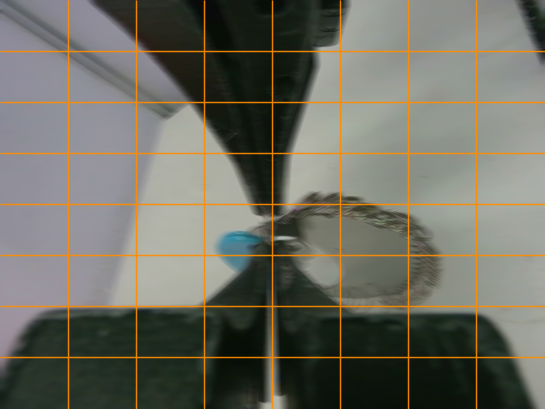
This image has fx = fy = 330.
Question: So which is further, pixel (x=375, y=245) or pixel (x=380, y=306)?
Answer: Pixel (x=380, y=306)

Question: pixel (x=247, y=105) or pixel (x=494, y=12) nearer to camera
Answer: Pixel (x=247, y=105)

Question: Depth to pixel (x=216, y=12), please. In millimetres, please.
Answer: 80 millimetres

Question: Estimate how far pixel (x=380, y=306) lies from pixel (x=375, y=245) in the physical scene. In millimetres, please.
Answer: 126 millimetres

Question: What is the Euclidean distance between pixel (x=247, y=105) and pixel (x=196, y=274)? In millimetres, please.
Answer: 403 millimetres

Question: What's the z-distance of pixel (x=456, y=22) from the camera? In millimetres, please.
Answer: 350 millimetres

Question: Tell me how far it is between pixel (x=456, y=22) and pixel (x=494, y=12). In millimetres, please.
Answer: 34 millimetres

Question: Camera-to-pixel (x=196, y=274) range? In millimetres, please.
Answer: 476 millimetres

